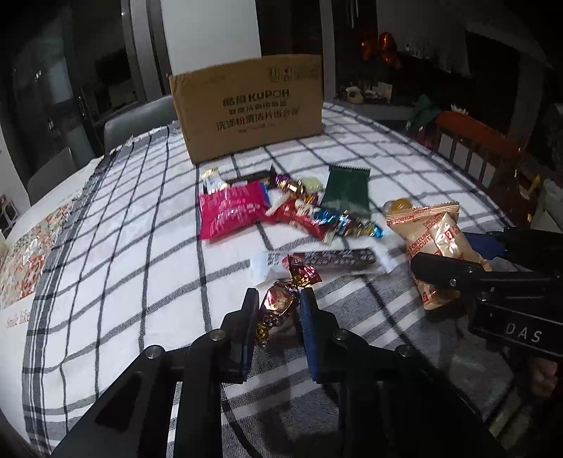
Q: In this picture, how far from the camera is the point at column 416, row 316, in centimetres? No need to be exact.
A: approx. 13 centimetres
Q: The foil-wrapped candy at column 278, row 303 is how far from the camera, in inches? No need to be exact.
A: approx. 4 inches
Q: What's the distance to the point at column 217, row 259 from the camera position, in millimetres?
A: approx. 182 millimetres
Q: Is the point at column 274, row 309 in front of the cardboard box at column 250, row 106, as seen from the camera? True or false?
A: true
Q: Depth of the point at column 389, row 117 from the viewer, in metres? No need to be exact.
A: approx. 2.06 metres
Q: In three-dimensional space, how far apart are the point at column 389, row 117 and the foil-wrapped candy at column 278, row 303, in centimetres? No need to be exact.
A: approx. 281 centimetres
